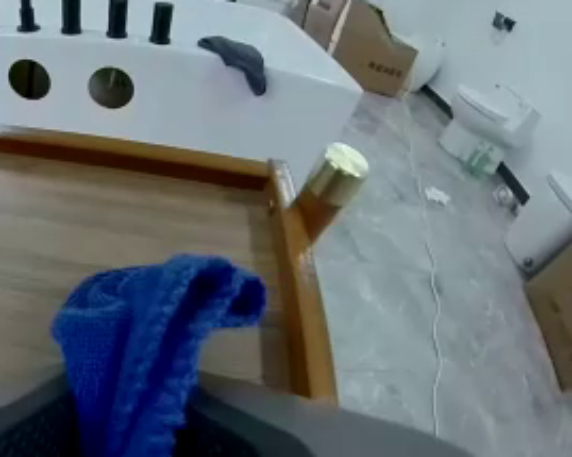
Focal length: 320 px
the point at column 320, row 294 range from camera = 6.0 in
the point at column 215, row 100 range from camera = 27.9 in
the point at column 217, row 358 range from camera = 5.0 in
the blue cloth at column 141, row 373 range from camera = 2.7 in
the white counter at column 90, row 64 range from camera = 21.9 in
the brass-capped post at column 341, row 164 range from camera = 6.4 in
